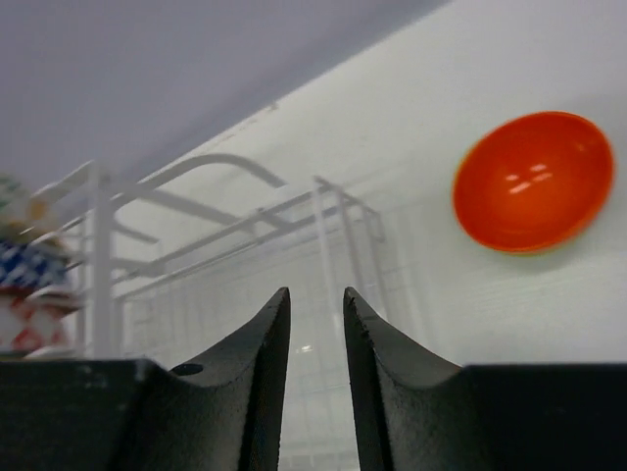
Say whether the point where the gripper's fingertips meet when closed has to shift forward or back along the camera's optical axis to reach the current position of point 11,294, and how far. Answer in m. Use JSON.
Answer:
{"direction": "forward", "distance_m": 0.080}

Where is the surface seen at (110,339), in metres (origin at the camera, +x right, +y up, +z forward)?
(-0.138, -0.063, 0.249)

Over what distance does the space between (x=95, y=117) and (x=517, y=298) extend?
579 mm

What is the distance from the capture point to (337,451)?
399mm

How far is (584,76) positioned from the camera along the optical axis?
13.76 inches

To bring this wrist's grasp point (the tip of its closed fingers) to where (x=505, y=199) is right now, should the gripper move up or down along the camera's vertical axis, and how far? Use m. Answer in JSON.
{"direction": "up", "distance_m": 0.053}

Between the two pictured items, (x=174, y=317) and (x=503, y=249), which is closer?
(x=503, y=249)

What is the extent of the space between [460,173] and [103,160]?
0.575 m

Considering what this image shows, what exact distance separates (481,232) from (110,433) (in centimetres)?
31.6

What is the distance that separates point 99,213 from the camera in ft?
0.888

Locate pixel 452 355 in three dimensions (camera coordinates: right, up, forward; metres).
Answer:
(0.123, -0.107, 0.362)

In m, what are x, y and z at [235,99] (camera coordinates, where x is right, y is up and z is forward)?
(-0.125, 0.207, 0.560)

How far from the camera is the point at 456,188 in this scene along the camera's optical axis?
326 millimetres

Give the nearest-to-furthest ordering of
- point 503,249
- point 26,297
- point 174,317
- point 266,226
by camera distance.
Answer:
point 26,297, point 503,249, point 266,226, point 174,317

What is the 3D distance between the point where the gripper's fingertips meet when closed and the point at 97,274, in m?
0.181

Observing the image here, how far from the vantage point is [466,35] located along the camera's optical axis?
16.34 inches

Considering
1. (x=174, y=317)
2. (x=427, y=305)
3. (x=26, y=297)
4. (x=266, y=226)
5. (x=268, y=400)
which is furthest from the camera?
(x=174, y=317)

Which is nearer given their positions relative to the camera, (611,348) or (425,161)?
(611,348)

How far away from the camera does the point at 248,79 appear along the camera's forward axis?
53.2 centimetres

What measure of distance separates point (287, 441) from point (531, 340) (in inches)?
10.97

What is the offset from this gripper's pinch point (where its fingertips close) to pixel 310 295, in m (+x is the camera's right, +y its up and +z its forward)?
(-0.012, -0.045, 0.301)

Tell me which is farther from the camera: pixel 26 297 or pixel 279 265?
pixel 279 265

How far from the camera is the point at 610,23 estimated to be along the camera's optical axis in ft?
1.138

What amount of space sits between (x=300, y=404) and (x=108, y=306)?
25.5cm

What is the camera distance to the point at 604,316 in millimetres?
309

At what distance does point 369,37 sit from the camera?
482mm

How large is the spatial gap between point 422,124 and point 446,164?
0.056m
